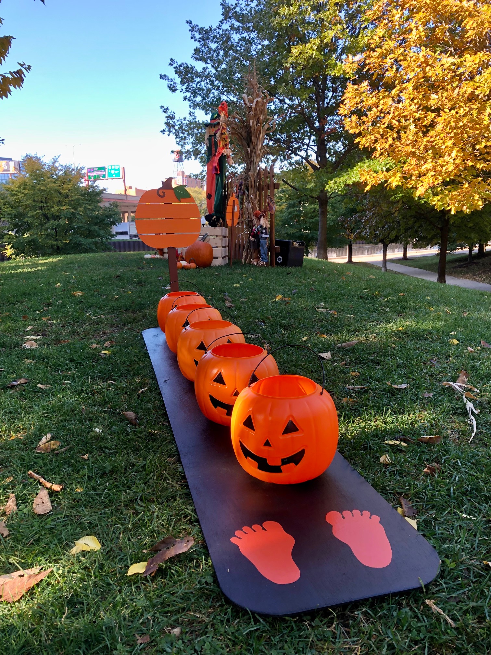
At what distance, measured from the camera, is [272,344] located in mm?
4191

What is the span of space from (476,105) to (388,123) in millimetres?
2373

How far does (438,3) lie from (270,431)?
1110 cm

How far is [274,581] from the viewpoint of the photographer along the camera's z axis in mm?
1521

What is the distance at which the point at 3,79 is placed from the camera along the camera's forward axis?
459cm

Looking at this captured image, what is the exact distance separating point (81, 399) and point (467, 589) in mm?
2665

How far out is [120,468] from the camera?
2271mm

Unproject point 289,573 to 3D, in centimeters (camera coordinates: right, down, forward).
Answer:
(17, 95, 155)

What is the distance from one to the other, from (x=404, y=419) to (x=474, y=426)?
425 mm

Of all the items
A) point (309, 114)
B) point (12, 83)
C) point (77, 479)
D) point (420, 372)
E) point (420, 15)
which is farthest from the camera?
point (309, 114)

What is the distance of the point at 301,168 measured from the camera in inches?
820

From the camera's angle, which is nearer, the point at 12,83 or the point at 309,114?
the point at 12,83

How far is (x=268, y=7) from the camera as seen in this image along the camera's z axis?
19.5 metres

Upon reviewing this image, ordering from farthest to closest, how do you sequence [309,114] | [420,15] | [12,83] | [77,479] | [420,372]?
[309,114]
[420,15]
[12,83]
[420,372]
[77,479]

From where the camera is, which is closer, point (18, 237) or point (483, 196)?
point (483, 196)

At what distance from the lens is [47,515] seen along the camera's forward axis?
76.5 inches

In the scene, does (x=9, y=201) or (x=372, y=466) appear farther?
(x=9, y=201)

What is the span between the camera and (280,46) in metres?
18.6

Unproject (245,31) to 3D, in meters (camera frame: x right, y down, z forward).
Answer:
(-0.01, -15.77, 21.38)

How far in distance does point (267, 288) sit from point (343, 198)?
19056 mm

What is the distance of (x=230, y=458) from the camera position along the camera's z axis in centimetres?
229

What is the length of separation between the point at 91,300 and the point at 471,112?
791 cm

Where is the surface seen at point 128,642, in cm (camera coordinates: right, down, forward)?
(-40, 107, 136)
